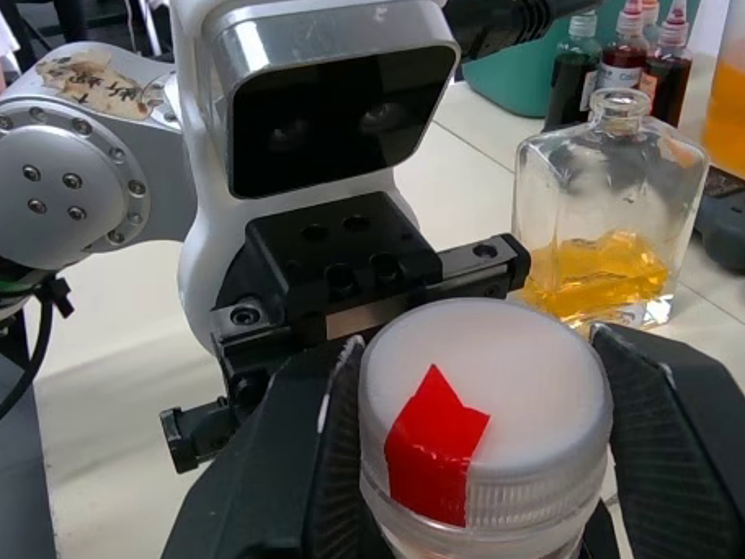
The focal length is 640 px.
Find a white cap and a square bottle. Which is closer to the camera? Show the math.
White cap: pixel (487, 398), depth ≈ 8.7 cm
Square bottle: pixel (610, 218), depth ≈ 33.5 cm
Compare the depths: 8.7 < 33.5
Answer: white cap
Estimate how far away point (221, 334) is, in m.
0.127
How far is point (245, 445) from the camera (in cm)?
6.8
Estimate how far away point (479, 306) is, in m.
0.106
